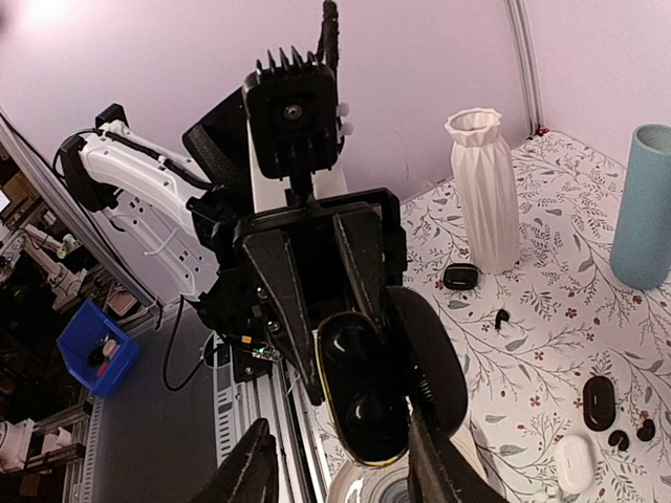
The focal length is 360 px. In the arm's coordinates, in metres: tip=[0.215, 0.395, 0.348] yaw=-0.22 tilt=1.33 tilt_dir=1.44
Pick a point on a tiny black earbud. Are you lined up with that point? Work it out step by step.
Tiny black earbud: pixel (619, 439)
Where the gripper would land if lowered straight down: (342, 432)
Gap right in the picture ≈ 0.196 m
Gap up in the picture ≈ 0.030 m
Picture right, in the arm's axes = (cos(yaw), sin(yaw)) = (cos(-0.22), sin(-0.22)) = (0.976, -0.218)
Picture up, in the arm's axes = (-sin(yaw), cos(yaw)) = (0.218, 0.976)
Move = gap right × picture right + gap up × picture up = 0.196 × (0.976, -0.218) + 0.030 × (0.218, 0.976) = (0.198, -0.013) m
Goal = tip + move = (0.215, 0.395) + (0.198, -0.013) = (0.413, 0.382) m
Distance to move = √(0.198² + (-0.013)²) = 0.198 m
Lined up (within 0.02 m)? 0.198 ≥ 0.02, so no
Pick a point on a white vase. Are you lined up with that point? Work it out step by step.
White vase: pixel (480, 152)
Where the gripper would land if lowered straight down: (342, 432)
Gap right in the picture ≈ 0.135 m
Gap up in the picture ≈ 0.325 m
Picture right, in the arm's axes = (cos(yaw), sin(yaw)) = (cos(-0.22), sin(-0.22)) = (0.976, -0.218)
Picture up, in the arm's axes = (-sin(yaw), cos(yaw)) = (0.218, 0.976)
Move = gap right × picture right + gap up × picture up = 0.135 × (0.976, -0.218) + 0.325 × (0.218, 0.976) = (0.203, 0.288) m
Goal = tip + move = (0.215, 0.395) + (0.203, 0.288) = (0.418, 0.683) m
Distance to move = √(0.203² + 0.288²) = 0.352 m
Lined up (within 0.02 m)? 0.352 ≥ 0.02, so no
